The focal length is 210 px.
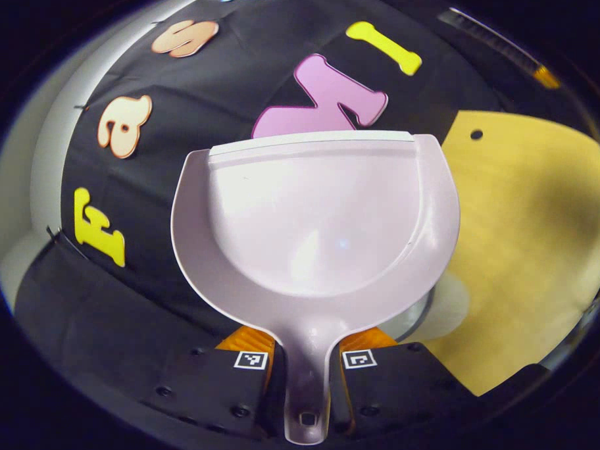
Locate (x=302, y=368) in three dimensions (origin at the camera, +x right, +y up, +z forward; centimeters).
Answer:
(0.1, -8.7, 8.8)

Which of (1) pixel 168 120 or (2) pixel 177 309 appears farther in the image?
(2) pixel 177 309

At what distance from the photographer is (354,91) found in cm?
39.3

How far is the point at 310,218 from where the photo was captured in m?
0.142

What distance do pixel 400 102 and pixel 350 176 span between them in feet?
1.604

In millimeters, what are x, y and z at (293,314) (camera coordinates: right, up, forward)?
(-4, -62, 119)

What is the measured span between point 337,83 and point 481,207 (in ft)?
1.602

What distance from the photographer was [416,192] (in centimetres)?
13.4

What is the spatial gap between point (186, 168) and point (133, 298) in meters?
0.721

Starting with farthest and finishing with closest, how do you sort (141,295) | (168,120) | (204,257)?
1. (141,295)
2. (168,120)
3. (204,257)

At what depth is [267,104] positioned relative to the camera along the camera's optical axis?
0.396 meters

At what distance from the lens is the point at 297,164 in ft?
0.469

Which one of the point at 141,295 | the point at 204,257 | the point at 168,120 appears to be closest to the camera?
the point at 204,257

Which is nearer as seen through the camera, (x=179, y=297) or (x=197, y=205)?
(x=197, y=205)

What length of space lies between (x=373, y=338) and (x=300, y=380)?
4.6cm

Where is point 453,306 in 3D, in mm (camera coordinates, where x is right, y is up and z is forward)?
(334, -201, 335)

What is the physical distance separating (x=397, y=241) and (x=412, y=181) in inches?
2.02

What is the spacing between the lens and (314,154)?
141mm

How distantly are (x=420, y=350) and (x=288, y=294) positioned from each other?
0.095m

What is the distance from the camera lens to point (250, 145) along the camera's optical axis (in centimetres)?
14.5

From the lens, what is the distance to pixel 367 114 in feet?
1.409

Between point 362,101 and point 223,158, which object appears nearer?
point 223,158

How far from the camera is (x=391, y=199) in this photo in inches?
5.36
